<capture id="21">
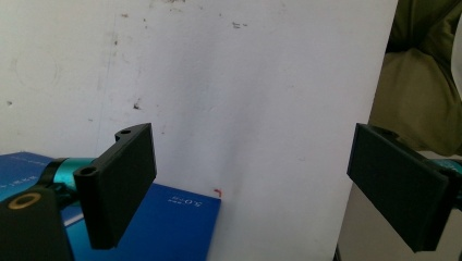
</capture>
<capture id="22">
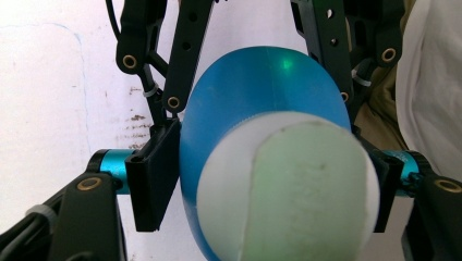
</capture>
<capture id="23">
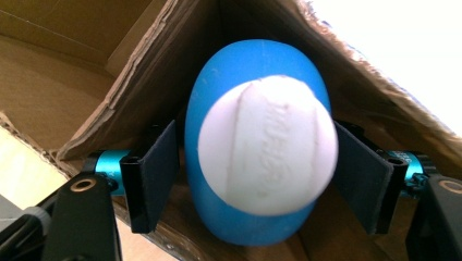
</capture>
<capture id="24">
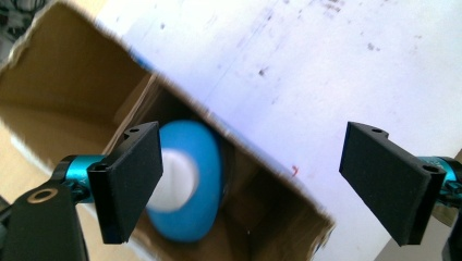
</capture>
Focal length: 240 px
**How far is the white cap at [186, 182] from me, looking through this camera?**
13 cm

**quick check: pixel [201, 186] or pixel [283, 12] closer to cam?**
pixel [201, 186]

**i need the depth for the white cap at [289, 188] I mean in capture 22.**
4 cm

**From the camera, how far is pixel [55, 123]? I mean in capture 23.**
11 cm

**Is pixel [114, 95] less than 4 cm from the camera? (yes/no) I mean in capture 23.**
no

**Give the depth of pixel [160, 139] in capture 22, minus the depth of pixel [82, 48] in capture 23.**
-12 cm

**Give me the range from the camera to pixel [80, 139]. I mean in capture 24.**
22 cm

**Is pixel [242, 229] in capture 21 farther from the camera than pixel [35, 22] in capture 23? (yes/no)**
yes

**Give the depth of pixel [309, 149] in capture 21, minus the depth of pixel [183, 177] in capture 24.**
13 cm

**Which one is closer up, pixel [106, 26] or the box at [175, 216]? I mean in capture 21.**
the box at [175, 216]

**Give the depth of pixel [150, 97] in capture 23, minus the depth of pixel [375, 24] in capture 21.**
-13 cm

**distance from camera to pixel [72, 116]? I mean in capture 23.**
12 cm

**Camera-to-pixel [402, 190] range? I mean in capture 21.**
8 cm

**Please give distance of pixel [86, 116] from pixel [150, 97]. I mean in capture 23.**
5 cm

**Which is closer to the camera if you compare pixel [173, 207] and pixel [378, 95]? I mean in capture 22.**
pixel [173, 207]

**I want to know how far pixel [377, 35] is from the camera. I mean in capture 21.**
25 cm

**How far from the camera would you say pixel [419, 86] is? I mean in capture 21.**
37 cm

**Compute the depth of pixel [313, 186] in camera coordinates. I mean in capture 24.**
30 cm

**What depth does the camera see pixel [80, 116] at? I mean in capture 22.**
28 cm

